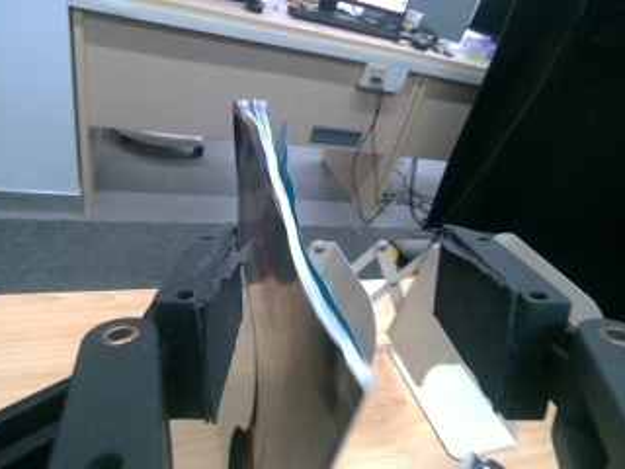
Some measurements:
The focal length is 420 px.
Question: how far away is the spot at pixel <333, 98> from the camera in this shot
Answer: 157.5 cm.

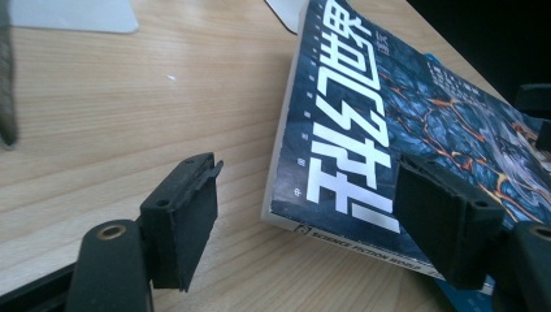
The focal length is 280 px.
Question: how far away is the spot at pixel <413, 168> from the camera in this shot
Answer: 8.6 cm.

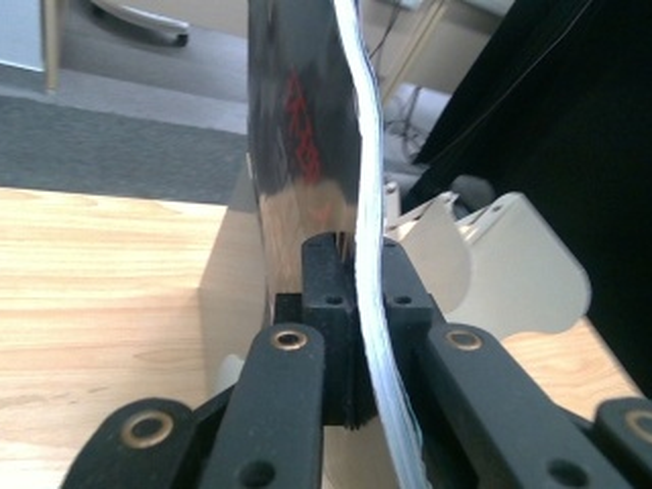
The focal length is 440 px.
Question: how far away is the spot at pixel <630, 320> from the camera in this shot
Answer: 130.2 cm.

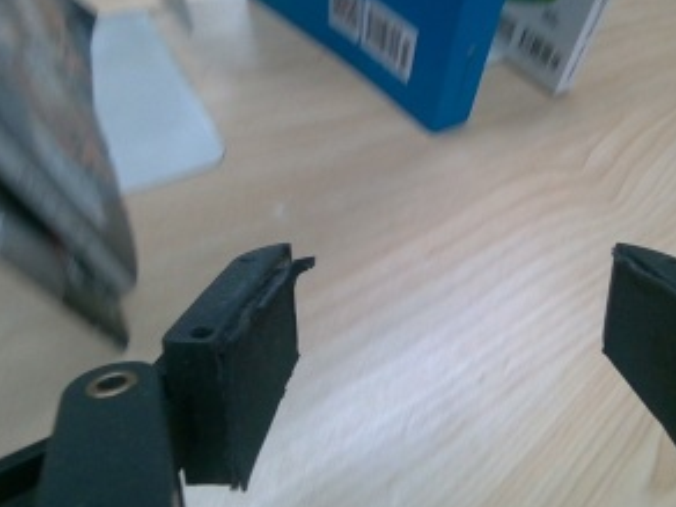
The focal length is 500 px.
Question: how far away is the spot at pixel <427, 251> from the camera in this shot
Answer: 21.8 cm.

